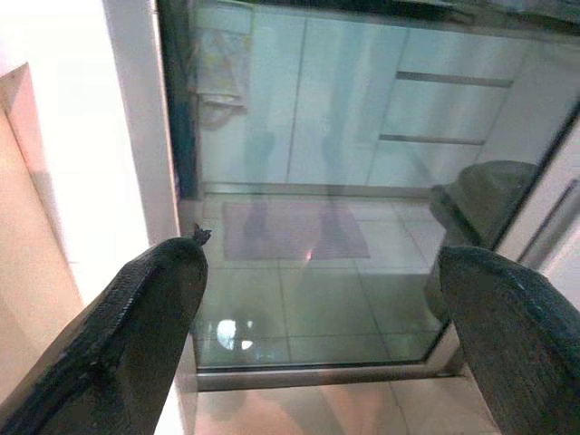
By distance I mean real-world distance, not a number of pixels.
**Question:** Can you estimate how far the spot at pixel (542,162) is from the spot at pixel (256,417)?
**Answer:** Just about 0.743 m.

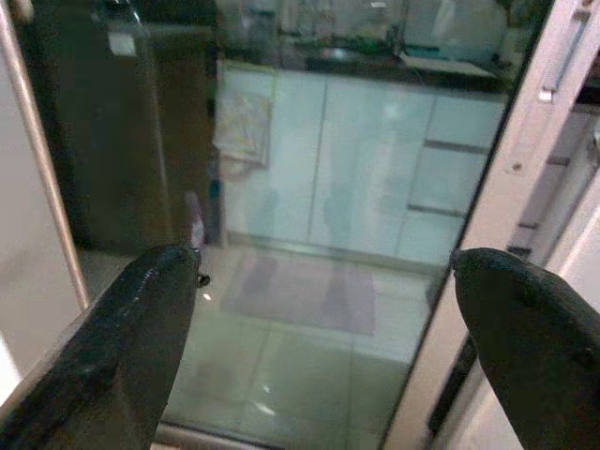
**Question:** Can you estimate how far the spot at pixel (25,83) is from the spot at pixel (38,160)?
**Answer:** Just about 0.096 m.

